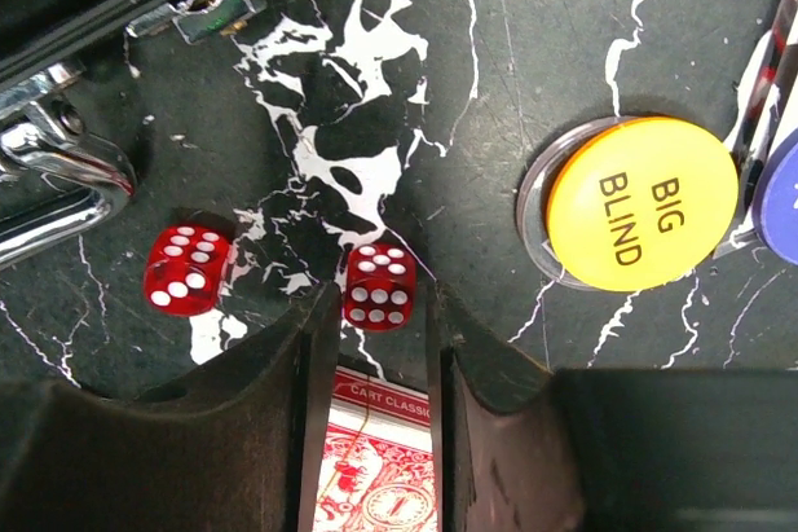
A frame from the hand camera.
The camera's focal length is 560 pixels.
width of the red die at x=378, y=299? I'd estimate 1.9 cm.
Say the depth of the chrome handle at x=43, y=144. Depth: 10.7 cm.
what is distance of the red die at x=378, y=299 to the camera It's about 15.1 cm away.
